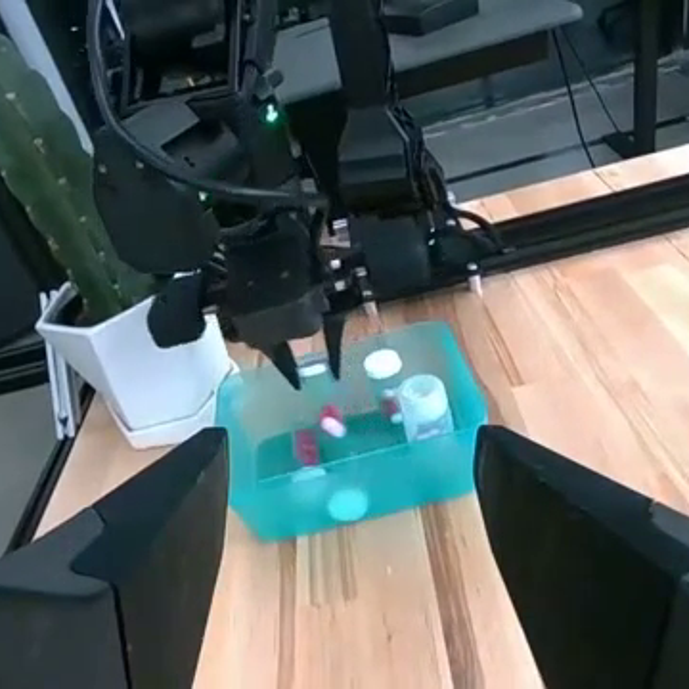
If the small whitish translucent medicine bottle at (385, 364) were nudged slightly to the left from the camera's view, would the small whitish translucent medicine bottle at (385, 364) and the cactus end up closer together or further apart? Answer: closer together
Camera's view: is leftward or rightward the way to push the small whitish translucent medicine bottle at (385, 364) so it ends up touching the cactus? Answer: leftward
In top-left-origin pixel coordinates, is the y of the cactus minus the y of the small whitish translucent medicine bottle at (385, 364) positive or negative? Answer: negative
